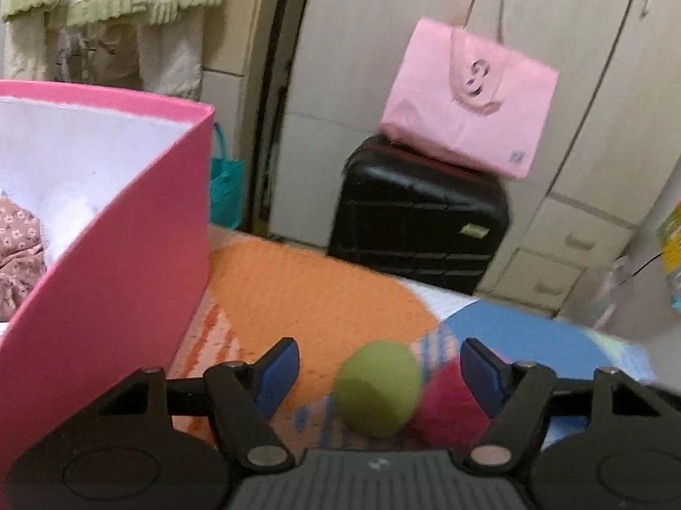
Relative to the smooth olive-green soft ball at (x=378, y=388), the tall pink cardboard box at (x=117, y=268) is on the left in the image.
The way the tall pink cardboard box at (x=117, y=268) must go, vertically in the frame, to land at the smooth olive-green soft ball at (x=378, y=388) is down.
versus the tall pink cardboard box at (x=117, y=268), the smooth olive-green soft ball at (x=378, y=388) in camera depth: farther
